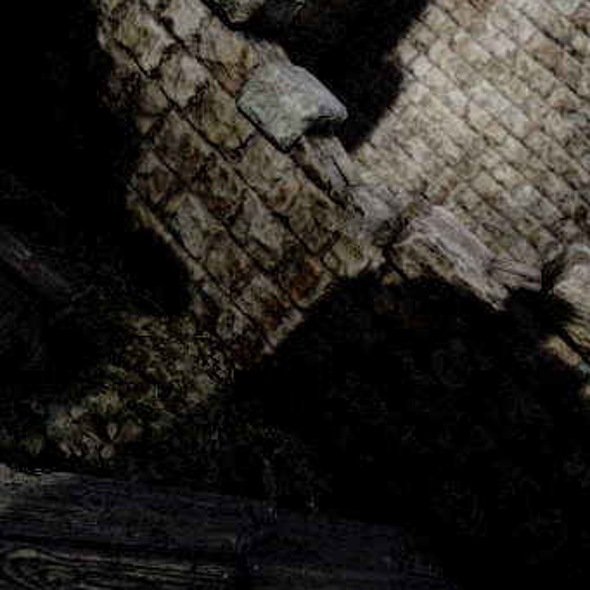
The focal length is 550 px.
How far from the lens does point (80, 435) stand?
3.94 metres

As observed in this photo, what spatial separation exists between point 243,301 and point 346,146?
9.53 metres

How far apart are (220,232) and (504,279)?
8.07 feet

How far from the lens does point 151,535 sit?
3.52 metres

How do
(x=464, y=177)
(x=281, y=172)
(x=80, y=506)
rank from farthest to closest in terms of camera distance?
1. (x=464, y=177)
2. (x=281, y=172)
3. (x=80, y=506)

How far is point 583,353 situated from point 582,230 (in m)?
9.35

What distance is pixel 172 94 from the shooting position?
4917 mm

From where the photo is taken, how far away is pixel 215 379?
5162 millimetres

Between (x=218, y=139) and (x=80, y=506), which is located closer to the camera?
(x=80, y=506)

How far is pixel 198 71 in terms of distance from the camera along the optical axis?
187 inches

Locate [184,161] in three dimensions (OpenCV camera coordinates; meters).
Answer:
(-1.06, -1.27, 5.07)

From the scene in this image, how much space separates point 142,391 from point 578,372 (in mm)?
3309

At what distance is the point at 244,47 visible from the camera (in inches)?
178

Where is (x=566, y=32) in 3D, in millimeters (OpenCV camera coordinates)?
(5660, -5519, 11258)

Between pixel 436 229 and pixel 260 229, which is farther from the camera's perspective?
pixel 260 229

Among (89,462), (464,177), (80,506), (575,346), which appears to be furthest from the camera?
(464,177)

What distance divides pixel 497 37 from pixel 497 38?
0.12 feet

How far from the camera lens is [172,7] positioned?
15.3 ft

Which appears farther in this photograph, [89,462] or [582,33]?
[582,33]

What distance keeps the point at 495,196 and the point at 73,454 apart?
1132 centimetres

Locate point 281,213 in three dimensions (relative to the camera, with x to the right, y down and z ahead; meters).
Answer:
(-0.13, -0.73, 4.82)

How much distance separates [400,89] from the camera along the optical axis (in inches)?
506

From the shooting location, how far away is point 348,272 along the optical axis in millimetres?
4740
